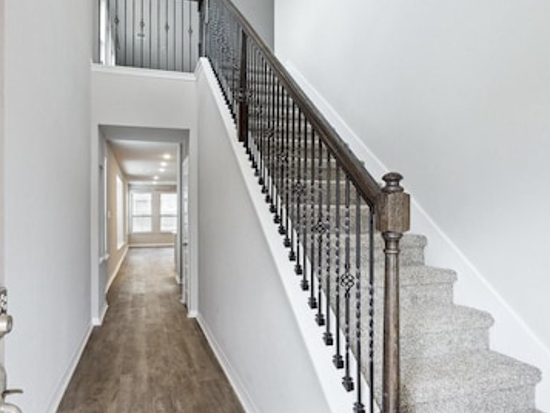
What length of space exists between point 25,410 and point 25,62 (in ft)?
5.23

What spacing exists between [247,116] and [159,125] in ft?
5.46

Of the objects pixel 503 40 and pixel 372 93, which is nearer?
pixel 503 40

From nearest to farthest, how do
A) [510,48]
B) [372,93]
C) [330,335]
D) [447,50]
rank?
1. [330,335]
2. [510,48]
3. [447,50]
4. [372,93]

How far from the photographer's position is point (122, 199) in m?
10.6

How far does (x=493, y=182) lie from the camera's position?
2194 millimetres

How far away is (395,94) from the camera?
116 inches

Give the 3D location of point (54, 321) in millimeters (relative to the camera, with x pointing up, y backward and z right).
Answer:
(-686, -2402, -1318)

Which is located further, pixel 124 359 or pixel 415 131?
pixel 124 359

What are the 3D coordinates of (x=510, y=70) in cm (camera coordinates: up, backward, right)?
(67, -212, 115)

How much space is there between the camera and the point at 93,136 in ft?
13.1

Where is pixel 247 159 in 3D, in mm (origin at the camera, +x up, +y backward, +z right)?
(307, -2749, -192)

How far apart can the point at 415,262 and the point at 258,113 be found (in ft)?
4.51

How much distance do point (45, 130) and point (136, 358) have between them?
1982mm

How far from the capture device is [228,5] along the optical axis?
3453 millimetres

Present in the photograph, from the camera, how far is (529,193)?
2.01m

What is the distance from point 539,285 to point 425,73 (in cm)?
142

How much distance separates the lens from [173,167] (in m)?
9.70

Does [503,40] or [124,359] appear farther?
[124,359]

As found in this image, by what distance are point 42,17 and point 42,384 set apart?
1934 mm

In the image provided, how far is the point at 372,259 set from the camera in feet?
4.75

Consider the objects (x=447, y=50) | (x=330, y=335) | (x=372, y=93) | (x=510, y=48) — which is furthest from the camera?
(x=372, y=93)

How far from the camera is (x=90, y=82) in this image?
3.93 meters
